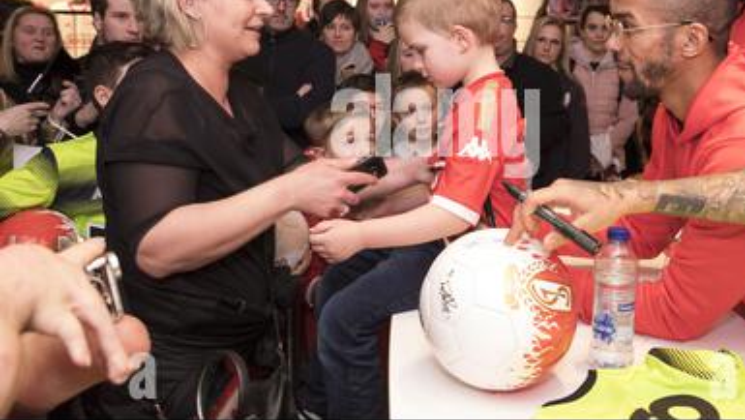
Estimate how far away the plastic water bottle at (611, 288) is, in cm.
165.3
